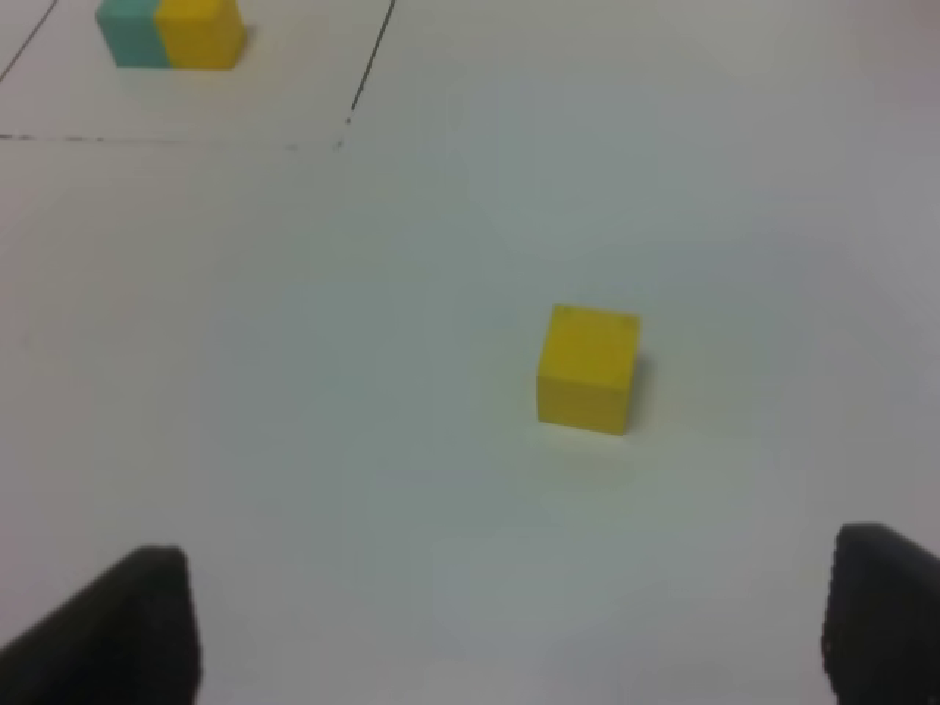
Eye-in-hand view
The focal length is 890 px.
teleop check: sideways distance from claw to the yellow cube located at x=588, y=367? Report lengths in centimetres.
That's 5.5 centimetres right.
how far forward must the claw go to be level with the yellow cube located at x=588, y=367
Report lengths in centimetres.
It's 25.5 centimetres.
